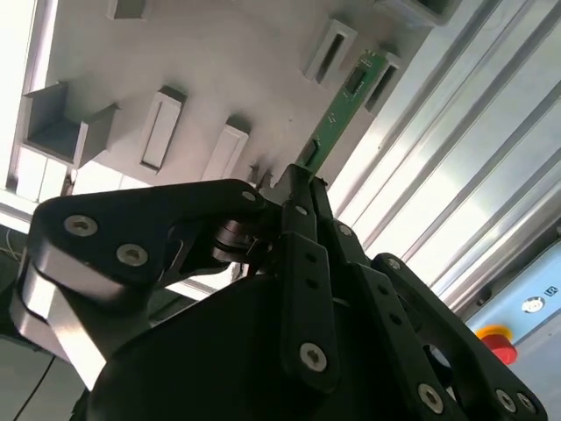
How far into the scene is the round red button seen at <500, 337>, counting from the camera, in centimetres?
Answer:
29.6 cm
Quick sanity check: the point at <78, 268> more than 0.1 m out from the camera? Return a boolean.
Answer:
false
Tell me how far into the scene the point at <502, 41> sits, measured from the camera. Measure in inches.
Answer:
8.6 in
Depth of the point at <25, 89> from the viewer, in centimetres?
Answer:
23.5 cm
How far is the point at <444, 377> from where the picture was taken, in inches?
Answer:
3.7 in
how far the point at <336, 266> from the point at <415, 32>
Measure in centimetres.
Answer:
17.3 cm
